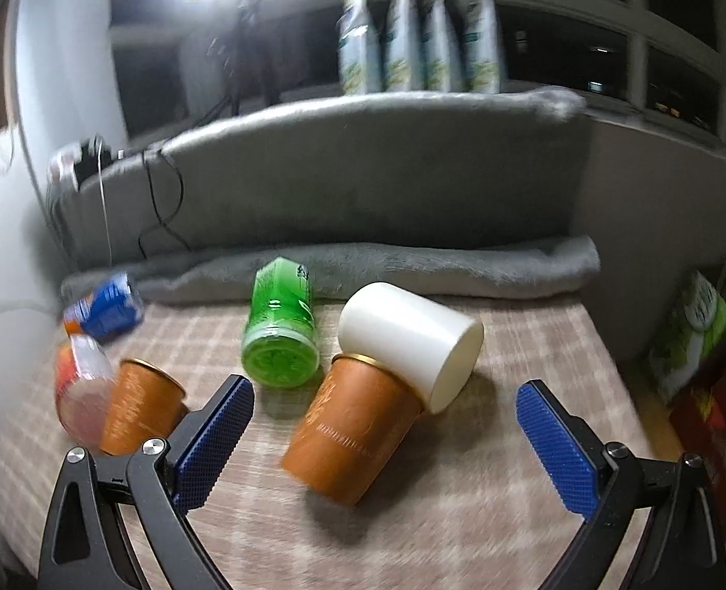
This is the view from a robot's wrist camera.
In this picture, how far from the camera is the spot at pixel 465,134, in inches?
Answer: Around 10.7 in
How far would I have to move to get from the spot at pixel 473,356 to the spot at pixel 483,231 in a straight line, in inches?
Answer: Around 6.7 in
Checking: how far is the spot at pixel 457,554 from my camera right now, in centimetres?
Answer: Around 14.2 cm
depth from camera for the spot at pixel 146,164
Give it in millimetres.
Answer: Around 316 mm
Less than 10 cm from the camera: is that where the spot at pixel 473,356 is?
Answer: No
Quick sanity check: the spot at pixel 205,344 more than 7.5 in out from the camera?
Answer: Yes
